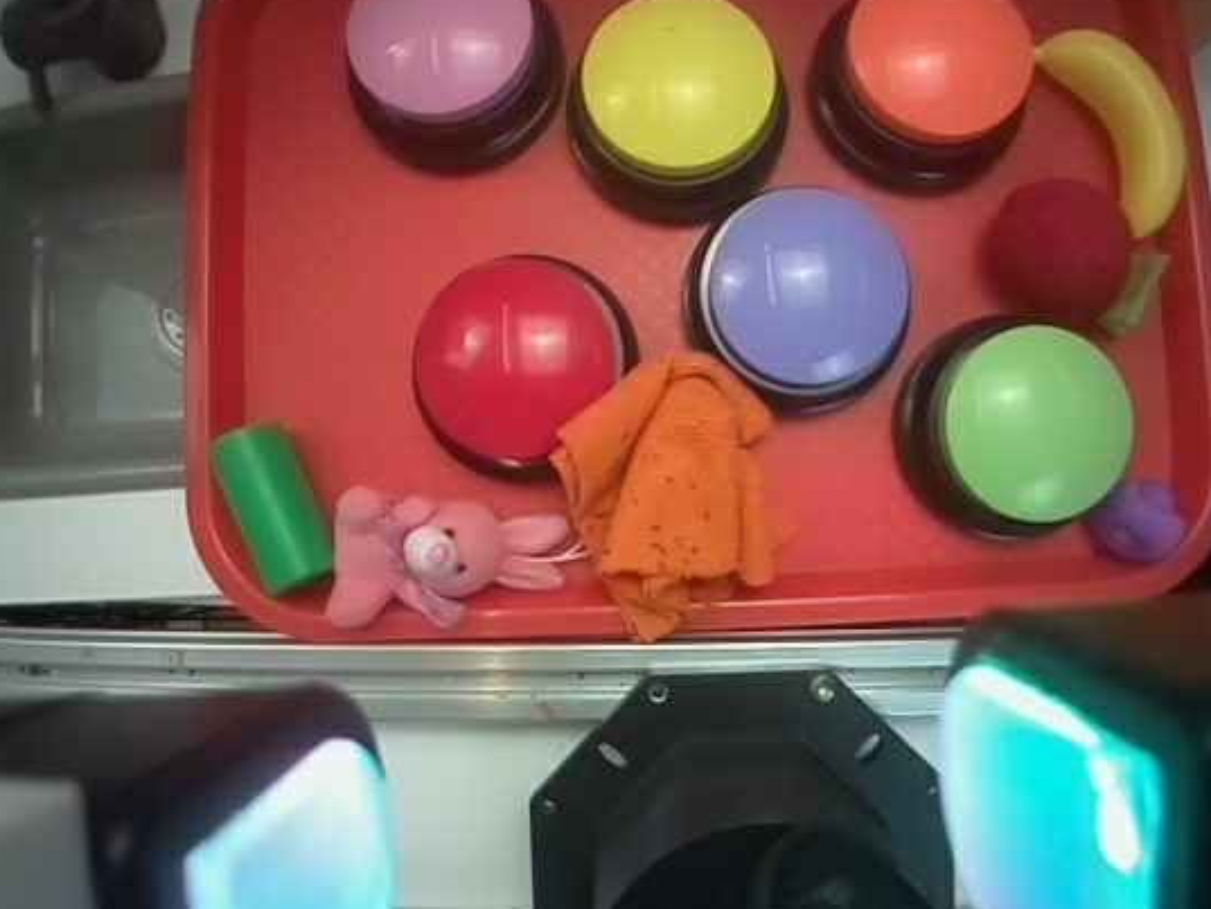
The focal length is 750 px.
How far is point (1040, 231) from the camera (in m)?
0.261
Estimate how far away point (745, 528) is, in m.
0.266
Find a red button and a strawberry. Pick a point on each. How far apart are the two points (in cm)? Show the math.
Red button: pixel (510, 359), depth: about 26.6 cm
Strawberry: pixel (1058, 246), depth: about 25.9 cm
Offset across the image: about 20.0 cm
Depth offset = 26.6 - 25.9 = 0.7 cm
Straight-line distance = sqrt(offset across the image^2 + depth offset^2) = sqrt(20.0^2 + 0.7^2) = 20.0 cm
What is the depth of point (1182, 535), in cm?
27.9
